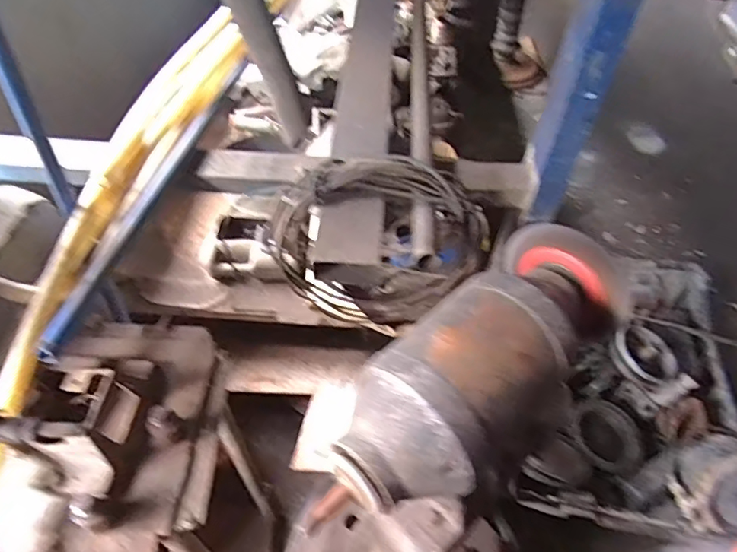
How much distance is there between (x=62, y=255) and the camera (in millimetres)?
746

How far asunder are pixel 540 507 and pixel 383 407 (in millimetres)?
1085

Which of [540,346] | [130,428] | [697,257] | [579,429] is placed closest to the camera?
[540,346]

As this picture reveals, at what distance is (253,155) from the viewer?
0.934 metres

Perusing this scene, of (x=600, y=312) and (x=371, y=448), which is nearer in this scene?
(x=371, y=448)

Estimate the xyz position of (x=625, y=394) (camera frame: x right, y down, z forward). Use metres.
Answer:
(0.773, 0.358, 1.554)

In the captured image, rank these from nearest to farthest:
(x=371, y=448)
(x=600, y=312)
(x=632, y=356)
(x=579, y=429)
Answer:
1. (x=371, y=448)
2. (x=600, y=312)
3. (x=579, y=429)
4. (x=632, y=356)

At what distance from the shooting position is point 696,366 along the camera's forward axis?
1596 mm

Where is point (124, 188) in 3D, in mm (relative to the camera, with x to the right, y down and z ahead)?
(-409, -146, 874)

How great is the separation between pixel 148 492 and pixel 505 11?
2685 mm

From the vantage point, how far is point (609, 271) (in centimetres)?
180.0

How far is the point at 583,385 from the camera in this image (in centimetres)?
159.0

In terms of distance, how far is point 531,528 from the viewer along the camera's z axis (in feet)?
4.371

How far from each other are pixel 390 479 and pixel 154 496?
395 mm

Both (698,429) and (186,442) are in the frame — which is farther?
(698,429)

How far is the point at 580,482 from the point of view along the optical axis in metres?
1.321

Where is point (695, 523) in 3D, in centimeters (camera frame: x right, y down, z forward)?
(80.5, 61.0, 127.1)

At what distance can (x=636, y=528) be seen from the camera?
1277 millimetres

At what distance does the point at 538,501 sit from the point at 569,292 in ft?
3.232

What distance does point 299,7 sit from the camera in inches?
90.59

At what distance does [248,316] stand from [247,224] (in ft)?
0.958

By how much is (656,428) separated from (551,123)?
111.5cm

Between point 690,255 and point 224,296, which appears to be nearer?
point 224,296
